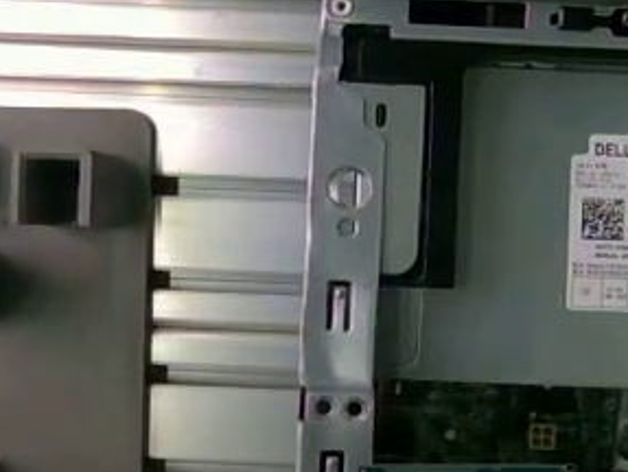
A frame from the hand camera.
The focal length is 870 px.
Question: Q: distance between the spot at pixel (392, 105) and the spot at pixel (467, 75) in m? Number only.
Answer: 0.023

Question: Q: distance between the spot at pixel (176, 248) and the spot at pixel (145, 130) in m? Number only.
Answer: 0.051

Question: Q: distance between the spot at pixel (611, 425) and the spot at pixel (68, 411) in m? Number only.
Answer: 0.223

Question: How much distance separates the camera from the spot at pixel (392, 105) in m? Number only.
Answer: 0.194

Question: Can you tell how far the spot at pixel (611, 425) is from the camera in m? Number only.
Answer: 0.337

Question: I need to know if the spot at pixel (351, 429) is closer than 0.09 m to the camera.
Answer: No.

Question: Would you say the spot at pixel (467, 75) sits under 0.5 m away from the camera?
Answer: Yes.

